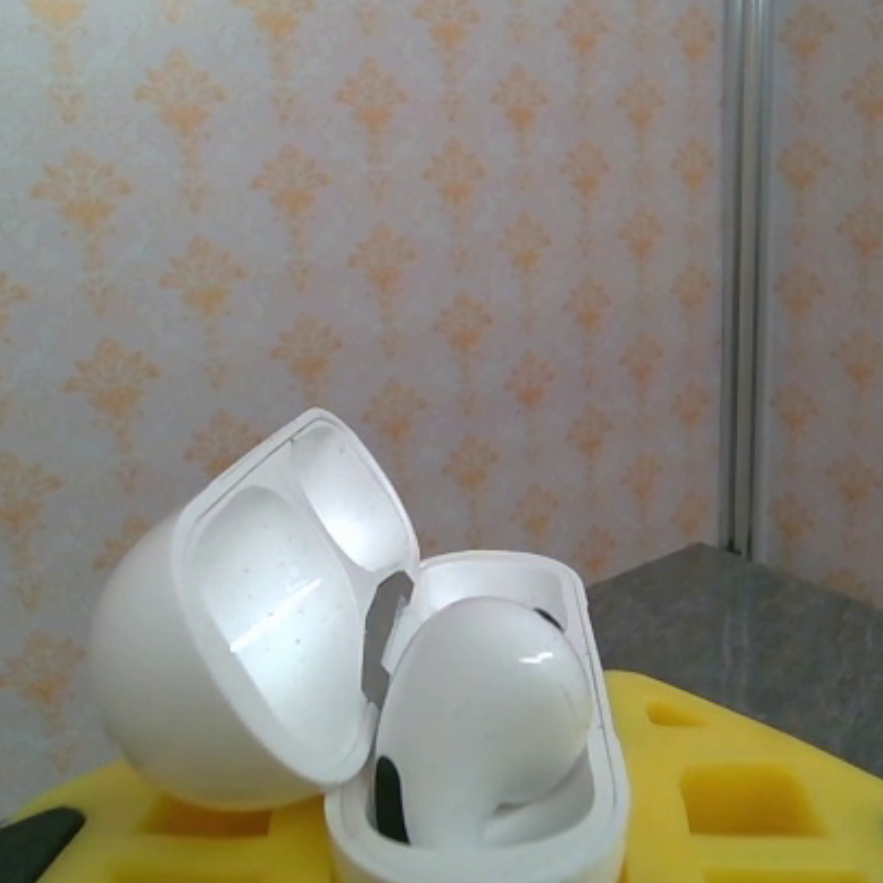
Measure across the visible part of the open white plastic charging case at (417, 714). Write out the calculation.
Actual size ≈ 3.9 cm
Edge pixels: (144, 538), (623, 847)
Apparent size = √((623 − 144)² + (847 − 538)²) = 570 px
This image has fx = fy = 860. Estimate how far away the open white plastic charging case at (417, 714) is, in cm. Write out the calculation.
Depth = focal length × actual size / apparent size = 860 × 3.9 / 570 = 5.9 cm
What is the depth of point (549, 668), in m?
0.07
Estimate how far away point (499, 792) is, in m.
0.06
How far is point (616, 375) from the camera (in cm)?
84.2
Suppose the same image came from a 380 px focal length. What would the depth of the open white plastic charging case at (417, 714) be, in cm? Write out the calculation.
Depth = focal length × actual size / apparent size = 380 × 3.9 / 570 = 2.6 cm
